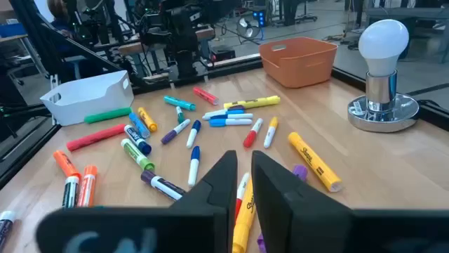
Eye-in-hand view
Query: If the picture were rotated 90 degrees to the left, would the yellow marker at (331,180) sit below or above the blue-capped marker at (197,124)?
Result: Above
Query: Sweeping your eyes right to left across the picture, which one do you see second, the yellow marker at (331,180) or the blue-capped marker at (197,124)?
Result: The blue-capped marker
